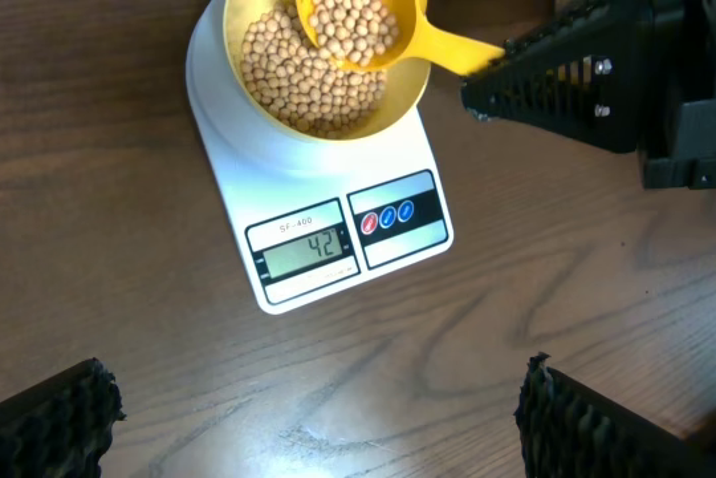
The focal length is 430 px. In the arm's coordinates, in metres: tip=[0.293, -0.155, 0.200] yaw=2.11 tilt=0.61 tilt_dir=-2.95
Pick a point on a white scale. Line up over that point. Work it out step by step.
White scale: at (337, 207)
Spot straight below the gripper: (248, 321)
Gap right in the picture ≈ 0.056 m
Gap up in the picture ≈ 0.077 m
Picture right, in the arm's axes = (cos(yaw), sin(yaw)) = (cos(2.11), sin(2.11)) = (-0.513, 0.858)
Picture up, in the arm's axes = (-sin(yaw), cos(yaw)) = (-0.858, -0.513)
Move = gap right × picture right + gap up × picture up = 0.056 × (-0.513, 0.858) + 0.077 × (-0.858, -0.513) = (-0.095, 0.009) m
Goal = tip + move = (0.293, -0.155) + (-0.095, 0.009) = (0.198, -0.146) m
Length of the move = √((-0.095)² + 0.009²) = 0.095 m
Lined up before moving (within 0.02 m)? 0.095 ≥ 0.02, so no
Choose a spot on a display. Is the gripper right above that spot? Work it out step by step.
Display: at (310, 250)
Spot straight below the gripper: (248, 321)
Gap right in the picture ≈ 0.040 m
Gap up in the picture ≈ 0.049 m
Picture right, in the arm's axes = (cos(yaw), sin(yaw)) = (cos(2.11), sin(2.11)) = (-0.513, 0.858)
Picture up, in the arm's axes = (-sin(yaw), cos(yaw)) = (-0.858, -0.513)
Move = gap right × picture right + gap up × picture up = 0.040 × (-0.513, 0.858) + 0.049 × (-0.858, -0.513) = (-0.063, 0.009) m
Goal = tip + move = (0.293, -0.155) + (-0.063, 0.009) = (0.230, -0.146) m
Length of the move = √((-0.063)² + 0.009²) = 0.064 m
Lined up (within 0.02 m)? 0.064 ≥ 0.02, so no
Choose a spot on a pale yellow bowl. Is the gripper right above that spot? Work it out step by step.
Pale yellow bowl: at (407, 97)
Spot straight below the gripper: (248, 321)
Gap right in the picture ≈ 0.083 m
Gap up in the picture ≈ 0.135 m
Picture right, in the arm's axes = (cos(yaw), sin(yaw)) = (cos(2.11), sin(2.11)) = (-0.513, 0.858)
Picture up, in the arm's axes = (-sin(yaw), cos(yaw)) = (-0.858, -0.513)
Move = gap right × picture right + gap up × picture up = 0.083 × (-0.513, 0.858) + 0.135 × (-0.858, -0.513) = (-0.158, 0.002) m
Goal = tip + move = (0.293, -0.155) + (-0.158, 0.002) = (0.135, -0.153) m
Length of the move = √((-0.158)² + 0.002²) = 0.158 m
Lined up (within 0.02 m)? 0.158 ≥ 0.02, so no
